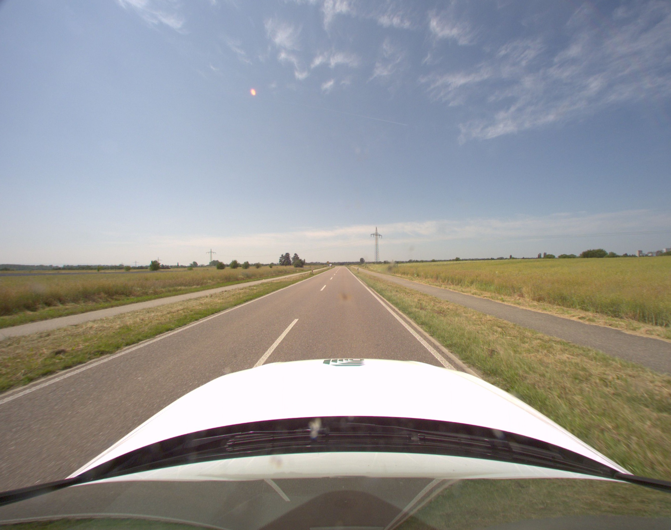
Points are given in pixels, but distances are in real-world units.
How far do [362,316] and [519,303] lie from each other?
780 cm

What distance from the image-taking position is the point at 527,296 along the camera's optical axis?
39.6ft

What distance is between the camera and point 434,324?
5859 millimetres

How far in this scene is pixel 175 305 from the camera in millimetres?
10998

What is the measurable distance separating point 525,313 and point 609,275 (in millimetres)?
7597

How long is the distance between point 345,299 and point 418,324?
4.87 meters

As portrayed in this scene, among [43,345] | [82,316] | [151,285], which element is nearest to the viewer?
[43,345]

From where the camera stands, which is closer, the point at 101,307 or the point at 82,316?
the point at 82,316

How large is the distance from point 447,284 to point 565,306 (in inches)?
423

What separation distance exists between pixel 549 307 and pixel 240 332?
11.0 m

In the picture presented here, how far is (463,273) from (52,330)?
2177cm

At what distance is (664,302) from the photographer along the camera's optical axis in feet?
23.9

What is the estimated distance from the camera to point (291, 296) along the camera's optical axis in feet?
41.1

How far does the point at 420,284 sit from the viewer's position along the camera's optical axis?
21.9m

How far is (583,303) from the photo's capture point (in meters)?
9.91

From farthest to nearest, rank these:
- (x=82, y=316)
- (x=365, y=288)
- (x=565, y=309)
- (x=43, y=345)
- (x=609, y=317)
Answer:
(x=365, y=288) > (x=82, y=316) > (x=565, y=309) > (x=609, y=317) > (x=43, y=345)

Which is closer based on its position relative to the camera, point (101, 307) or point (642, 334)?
point (642, 334)

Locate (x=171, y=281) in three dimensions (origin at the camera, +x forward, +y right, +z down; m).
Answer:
(20.32, -13.63, 1.46)

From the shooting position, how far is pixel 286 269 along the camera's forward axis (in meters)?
56.4

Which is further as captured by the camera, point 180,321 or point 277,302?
point 277,302

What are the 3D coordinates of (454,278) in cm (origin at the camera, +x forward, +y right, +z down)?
(2119, 969, 121)

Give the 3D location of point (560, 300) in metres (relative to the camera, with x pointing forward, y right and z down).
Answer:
(10.69, 9.38, 1.54)

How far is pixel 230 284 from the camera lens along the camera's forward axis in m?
24.8
